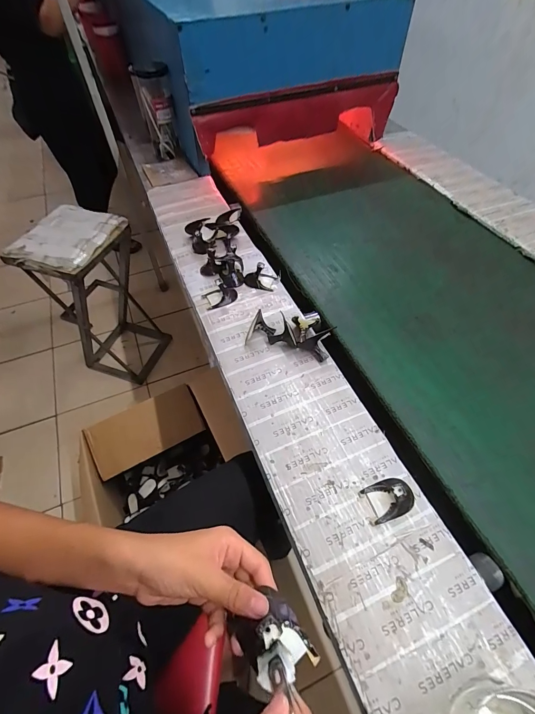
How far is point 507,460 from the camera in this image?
517 mm

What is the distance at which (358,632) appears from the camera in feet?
1.287

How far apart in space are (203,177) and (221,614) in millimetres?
1058

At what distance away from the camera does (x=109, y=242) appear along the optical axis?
1144mm

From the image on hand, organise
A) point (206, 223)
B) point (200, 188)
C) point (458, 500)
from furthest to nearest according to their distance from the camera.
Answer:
point (200, 188)
point (206, 223)
point (458, 500)

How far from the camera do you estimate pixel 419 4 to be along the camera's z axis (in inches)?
63.76

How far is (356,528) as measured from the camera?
45.5 cm

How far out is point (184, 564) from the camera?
0.298 meters

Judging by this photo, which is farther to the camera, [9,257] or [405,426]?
[9,257]

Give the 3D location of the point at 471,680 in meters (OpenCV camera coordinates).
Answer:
(0.222, 0.352, 0.366)

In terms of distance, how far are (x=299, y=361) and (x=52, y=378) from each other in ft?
4.817

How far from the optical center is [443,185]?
993mm

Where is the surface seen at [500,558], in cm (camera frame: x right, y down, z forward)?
(31.3, 27.1, 45.1)

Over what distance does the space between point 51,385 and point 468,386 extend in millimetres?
1699

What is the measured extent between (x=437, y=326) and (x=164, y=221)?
73.5cm

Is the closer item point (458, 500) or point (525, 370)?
point (458, 500)

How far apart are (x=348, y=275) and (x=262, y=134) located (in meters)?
0.571

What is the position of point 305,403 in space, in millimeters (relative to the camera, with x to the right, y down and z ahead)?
(64, 79, 567)

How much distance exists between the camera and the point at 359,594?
1.355 ft

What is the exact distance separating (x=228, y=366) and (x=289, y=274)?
298mm

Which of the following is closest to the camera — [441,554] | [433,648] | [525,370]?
[433,648]

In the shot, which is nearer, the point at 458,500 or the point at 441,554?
the point at 441,554

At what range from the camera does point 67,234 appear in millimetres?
1137
